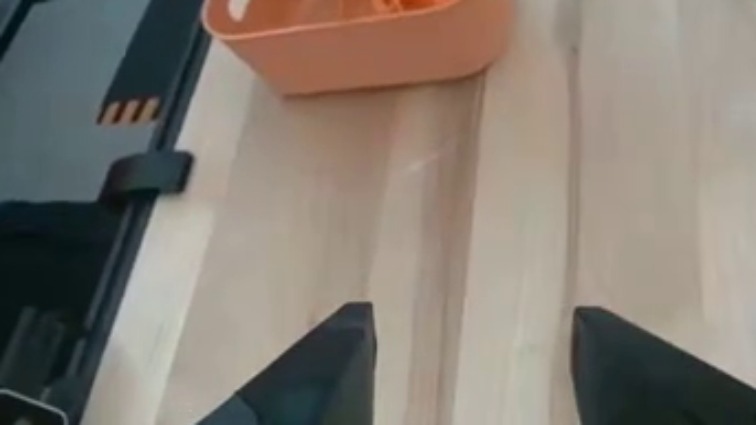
Q1. Is the orange basket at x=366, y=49 rightward of where the gripper currently is?
Options: Yes | No
A1. No

Q2. What is the up/down distance the TCP must travel in the tool frame to align with the orange basket, in m?
A2. 0.007 m up

Q3. The orange basket — how far ahead of the fingertips along the approach axis?
Options: 0.118 m | 0.253 m
A3. 0.253 m

